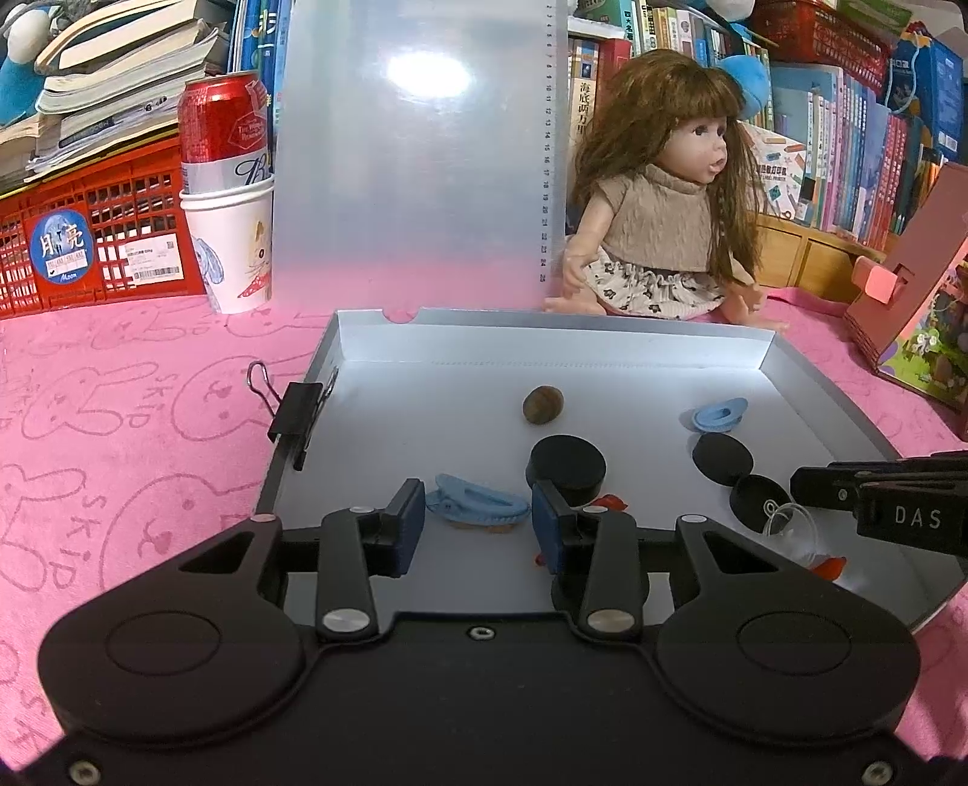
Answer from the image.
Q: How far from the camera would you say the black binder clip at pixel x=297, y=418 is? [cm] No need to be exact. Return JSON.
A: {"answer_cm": 16}
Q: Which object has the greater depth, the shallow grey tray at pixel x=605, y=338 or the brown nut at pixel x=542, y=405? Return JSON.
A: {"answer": "shallow grey tray"}
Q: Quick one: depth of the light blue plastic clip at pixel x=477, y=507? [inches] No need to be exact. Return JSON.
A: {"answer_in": 6}
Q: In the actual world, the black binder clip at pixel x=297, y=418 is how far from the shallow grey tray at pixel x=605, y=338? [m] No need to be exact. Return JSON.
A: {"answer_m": 0.18}
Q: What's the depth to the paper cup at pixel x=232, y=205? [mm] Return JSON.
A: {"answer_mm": 260}
